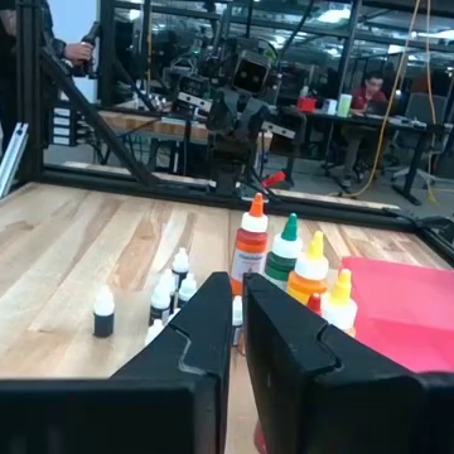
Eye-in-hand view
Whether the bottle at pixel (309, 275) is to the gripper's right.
yes
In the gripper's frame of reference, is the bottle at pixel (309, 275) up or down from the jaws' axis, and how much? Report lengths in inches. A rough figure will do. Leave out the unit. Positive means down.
4
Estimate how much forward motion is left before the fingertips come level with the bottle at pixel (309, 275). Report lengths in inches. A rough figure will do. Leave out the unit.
9
